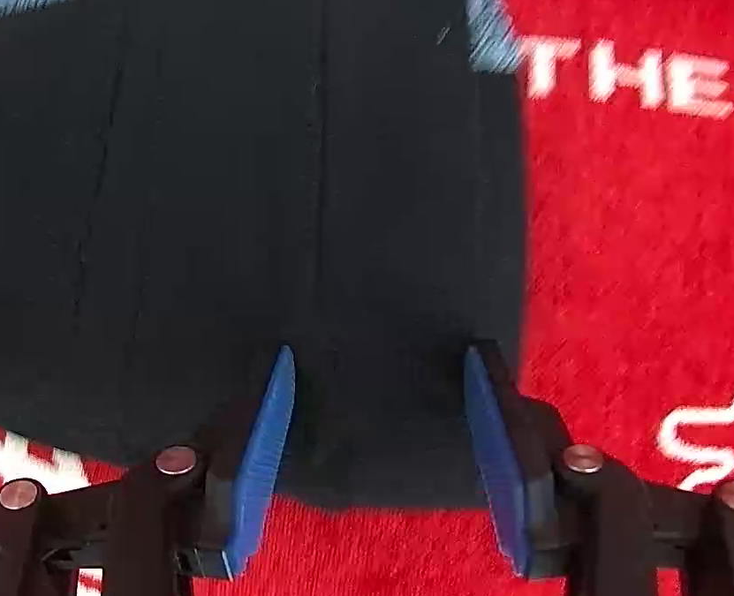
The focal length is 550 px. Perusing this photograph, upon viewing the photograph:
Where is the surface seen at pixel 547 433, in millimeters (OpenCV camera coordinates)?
(31, 25, 91)

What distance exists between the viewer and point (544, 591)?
0.138 m

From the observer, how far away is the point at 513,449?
0.287ft

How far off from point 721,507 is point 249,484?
0.077 m

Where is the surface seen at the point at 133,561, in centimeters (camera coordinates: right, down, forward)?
(-3.2, 3.8, 6.5)

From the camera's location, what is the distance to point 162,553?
6.8cm

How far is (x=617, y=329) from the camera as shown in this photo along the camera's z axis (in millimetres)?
146

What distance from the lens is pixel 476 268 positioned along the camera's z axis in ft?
0.456

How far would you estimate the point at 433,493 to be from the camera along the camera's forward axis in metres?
0.137

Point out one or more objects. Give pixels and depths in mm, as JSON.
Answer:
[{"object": "pants", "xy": [215, 166], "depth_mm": 152}, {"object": "red blanket", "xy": [700, 281], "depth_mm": 142}]

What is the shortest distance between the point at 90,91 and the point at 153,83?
2.7cm

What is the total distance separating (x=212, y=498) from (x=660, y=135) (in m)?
0.159

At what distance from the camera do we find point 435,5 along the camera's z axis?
0.145 meters

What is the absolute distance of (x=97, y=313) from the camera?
154mm

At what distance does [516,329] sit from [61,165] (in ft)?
0.510

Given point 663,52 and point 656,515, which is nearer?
point 656,515

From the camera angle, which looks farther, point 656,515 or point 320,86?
point 320,86
